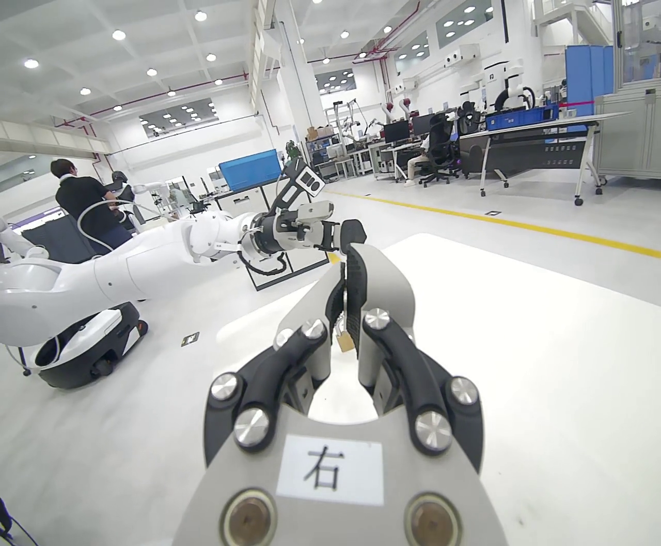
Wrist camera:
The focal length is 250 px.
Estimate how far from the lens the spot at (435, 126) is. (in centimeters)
Approx. 401.2 cm

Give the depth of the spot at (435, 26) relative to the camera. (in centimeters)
Approx. 583.1 cm

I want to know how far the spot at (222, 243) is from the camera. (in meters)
Approx. 0.376 m

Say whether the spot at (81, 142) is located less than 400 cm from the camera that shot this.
No

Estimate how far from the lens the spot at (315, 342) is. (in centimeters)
Approx. 7.6 cm

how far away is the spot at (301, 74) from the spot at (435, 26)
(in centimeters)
Approx. 402.4 cm

